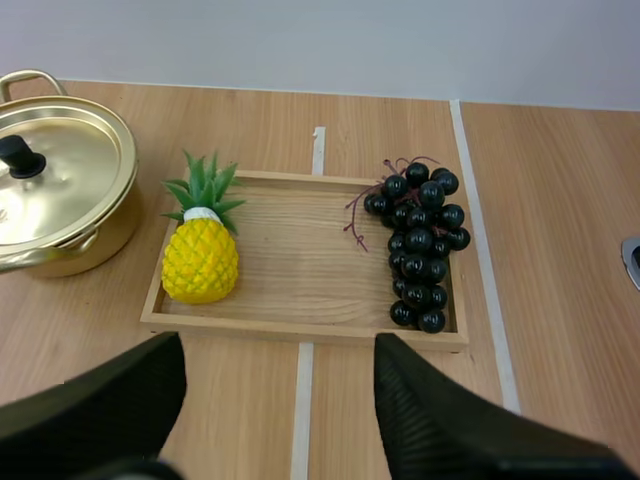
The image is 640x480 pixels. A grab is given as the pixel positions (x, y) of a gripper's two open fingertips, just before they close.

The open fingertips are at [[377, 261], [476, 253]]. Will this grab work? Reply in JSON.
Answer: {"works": true}

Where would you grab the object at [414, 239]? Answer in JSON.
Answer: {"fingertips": [[380, 237], [473, 217]]}

